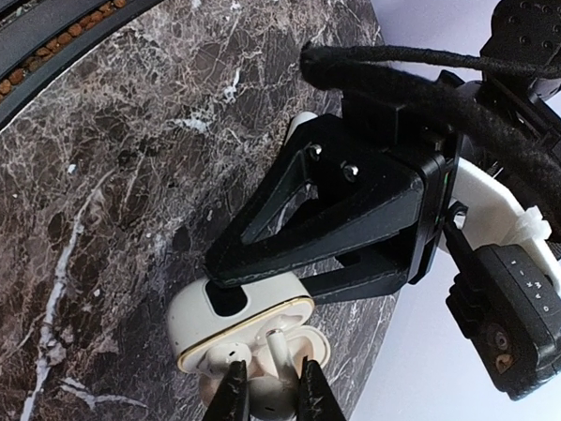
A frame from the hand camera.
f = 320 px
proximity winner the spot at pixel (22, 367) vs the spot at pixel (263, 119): The spot at pixel (22, 367)
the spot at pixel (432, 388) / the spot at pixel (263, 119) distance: 634 mm
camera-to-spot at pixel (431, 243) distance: 146 mm
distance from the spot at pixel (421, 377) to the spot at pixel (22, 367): 696 mm
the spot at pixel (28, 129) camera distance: 120 mm
